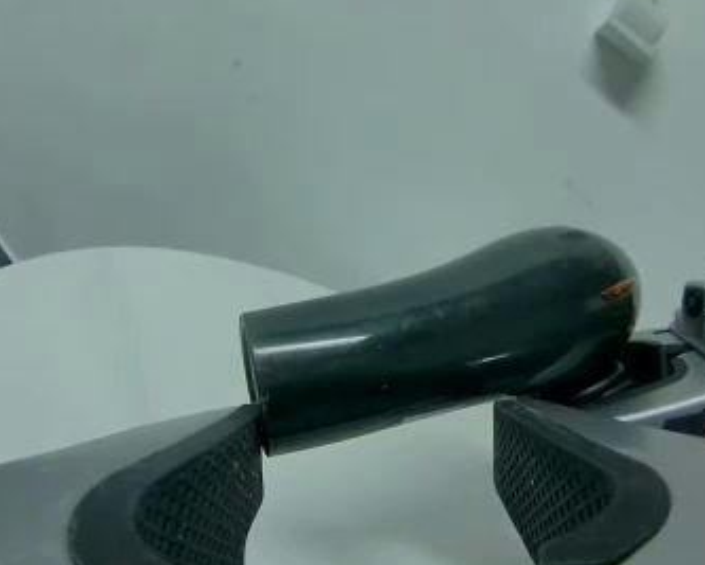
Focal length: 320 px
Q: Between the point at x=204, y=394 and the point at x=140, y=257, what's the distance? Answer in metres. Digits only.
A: 0.168
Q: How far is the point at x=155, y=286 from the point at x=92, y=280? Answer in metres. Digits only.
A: 0.062
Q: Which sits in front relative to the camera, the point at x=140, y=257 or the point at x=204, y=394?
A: point at x=204, y=394
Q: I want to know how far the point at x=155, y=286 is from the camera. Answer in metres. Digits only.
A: 0.299
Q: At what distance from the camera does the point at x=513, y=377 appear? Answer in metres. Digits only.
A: 0.099
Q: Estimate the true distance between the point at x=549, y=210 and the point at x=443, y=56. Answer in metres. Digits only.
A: 0.281
